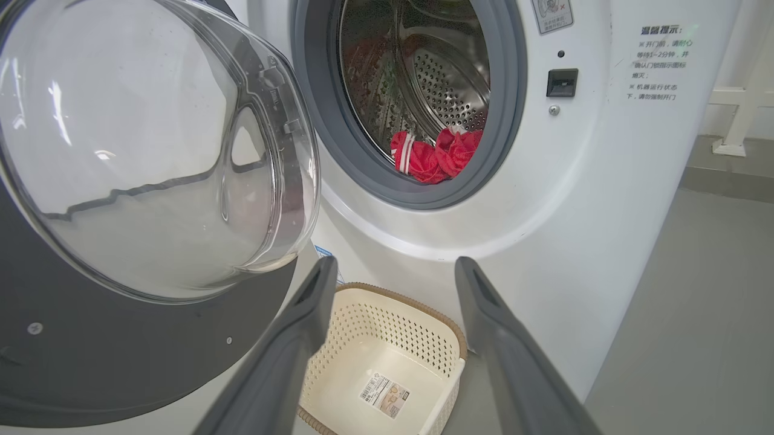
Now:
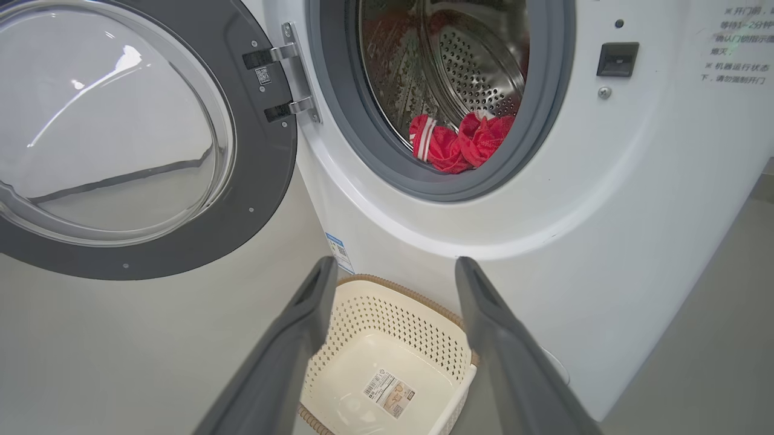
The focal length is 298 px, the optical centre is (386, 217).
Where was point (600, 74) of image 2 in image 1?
[549, 95]
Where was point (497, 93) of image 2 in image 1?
[469, 108]
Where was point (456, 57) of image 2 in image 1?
[430, 76]
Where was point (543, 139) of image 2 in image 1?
[507, 150]
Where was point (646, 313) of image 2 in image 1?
[606, 296]
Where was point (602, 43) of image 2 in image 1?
[549, 69]
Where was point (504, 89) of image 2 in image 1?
[475, 104]
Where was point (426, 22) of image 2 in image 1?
[400, 45]
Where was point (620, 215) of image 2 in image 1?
[575, 212]
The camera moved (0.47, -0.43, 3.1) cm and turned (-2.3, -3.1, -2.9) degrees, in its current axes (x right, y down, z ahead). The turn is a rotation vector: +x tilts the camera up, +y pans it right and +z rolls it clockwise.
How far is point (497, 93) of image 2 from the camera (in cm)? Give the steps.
Match in image 1: (469, 108)
Lens distortion: small
Without the rotation = (469, 108) rotated by (2.3, 3.1, 2.9) degrees = (494, 97)
Disparity in y = 97 - 93 = 4 px, too small to triangulate
Estimated depth ≈ 59.7 cm
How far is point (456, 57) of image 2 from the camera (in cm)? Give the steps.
Match in image 1: (430, 76)
Lens distortion: small
Without the rotation = (430, 76) rotated by (2.3, 3.1, 2.9) degrees = (455, 62)
Disparity in y = 62 - 57 = 5 px, too small to triangulate
Estimated depth ≈ 60.2 cm
